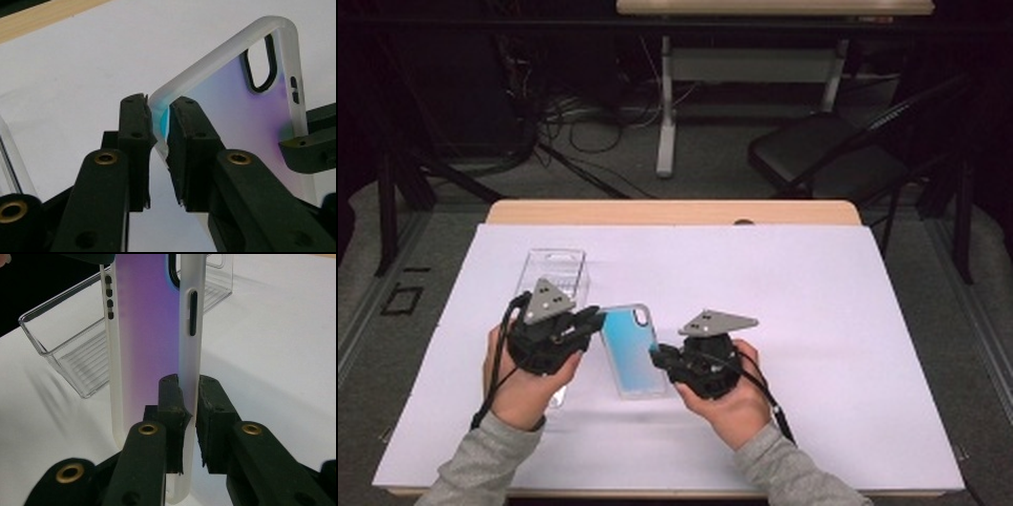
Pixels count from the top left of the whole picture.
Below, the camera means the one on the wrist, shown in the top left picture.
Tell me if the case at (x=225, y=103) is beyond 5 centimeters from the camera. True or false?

True

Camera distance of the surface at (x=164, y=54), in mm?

The depth is 356 millimeters.

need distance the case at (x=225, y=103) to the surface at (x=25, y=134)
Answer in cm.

That's roughly 22.9 centimeters.

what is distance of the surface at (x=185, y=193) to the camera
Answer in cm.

I'd estimate 8.8 centimeters.

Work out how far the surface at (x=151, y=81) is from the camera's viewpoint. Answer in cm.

32.6 centimeters from the camera.

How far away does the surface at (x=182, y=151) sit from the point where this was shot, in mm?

86 millimeters, roughly.

